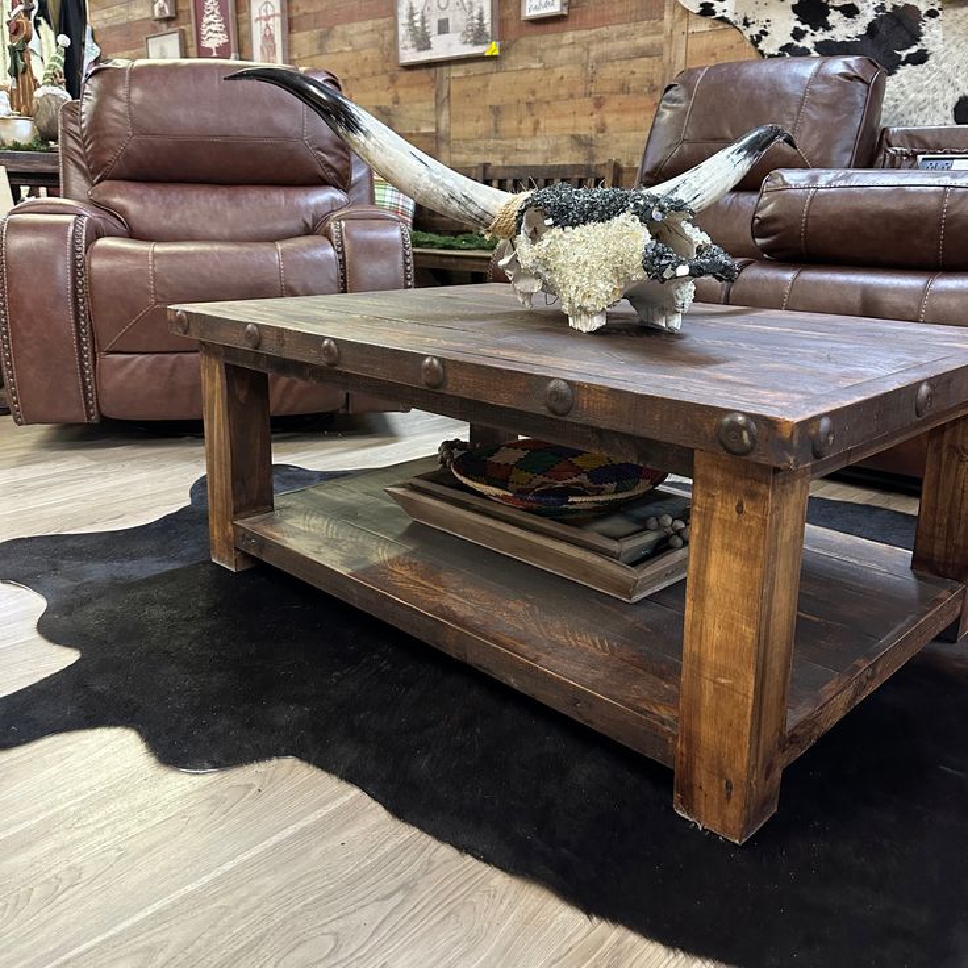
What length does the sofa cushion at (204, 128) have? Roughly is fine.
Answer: Around 0.7 m
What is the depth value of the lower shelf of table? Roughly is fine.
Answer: Around 2.0 m
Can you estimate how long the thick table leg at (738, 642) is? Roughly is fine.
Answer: Around 0.4 m
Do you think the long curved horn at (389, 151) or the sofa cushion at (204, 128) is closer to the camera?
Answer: The long curved horn
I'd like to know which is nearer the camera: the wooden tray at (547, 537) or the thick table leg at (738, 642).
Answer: The thick table leg
